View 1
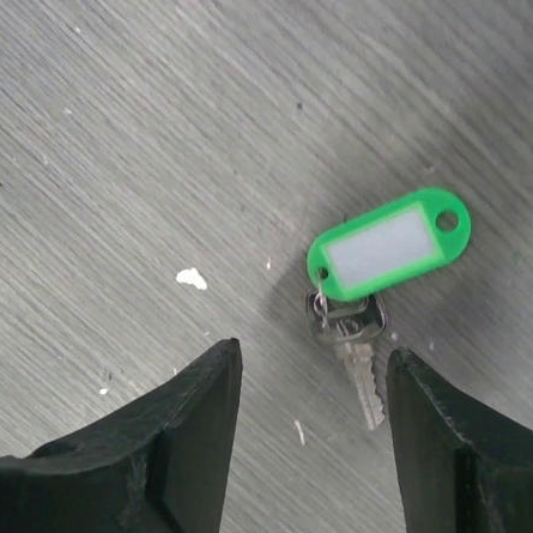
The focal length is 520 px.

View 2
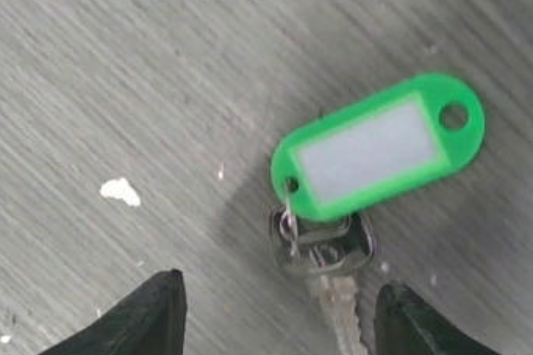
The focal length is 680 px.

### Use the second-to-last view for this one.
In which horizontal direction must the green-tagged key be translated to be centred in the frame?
left

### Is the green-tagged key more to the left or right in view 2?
right

